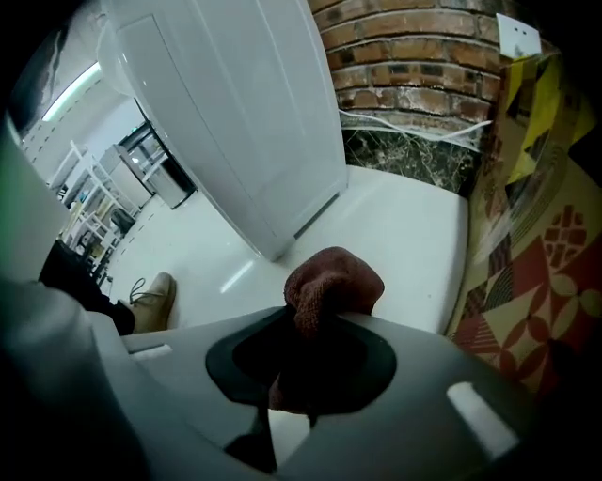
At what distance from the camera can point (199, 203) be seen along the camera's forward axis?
611mm

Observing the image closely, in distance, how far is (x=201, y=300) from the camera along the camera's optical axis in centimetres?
26.7

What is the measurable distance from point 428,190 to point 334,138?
26.3cm

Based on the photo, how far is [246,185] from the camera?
180mm

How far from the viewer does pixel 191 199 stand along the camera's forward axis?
70.8cm

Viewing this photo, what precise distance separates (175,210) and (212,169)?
0.904 m

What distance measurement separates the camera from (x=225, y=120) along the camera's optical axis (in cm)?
12.2

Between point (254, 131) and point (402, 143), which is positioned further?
point (402, 143)

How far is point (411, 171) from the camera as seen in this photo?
305mm

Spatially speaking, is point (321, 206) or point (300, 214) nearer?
point (300, 214)

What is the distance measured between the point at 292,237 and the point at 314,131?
201mm

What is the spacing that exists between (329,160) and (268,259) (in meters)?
0.238

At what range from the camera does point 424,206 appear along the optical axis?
254 mm

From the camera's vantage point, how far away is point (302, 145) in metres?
0.209

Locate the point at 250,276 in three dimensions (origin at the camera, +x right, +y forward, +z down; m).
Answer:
(-0.105, 0.270, 0.083)

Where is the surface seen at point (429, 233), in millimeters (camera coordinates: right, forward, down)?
(239, 217, -4)

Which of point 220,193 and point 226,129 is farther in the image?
point 220,193
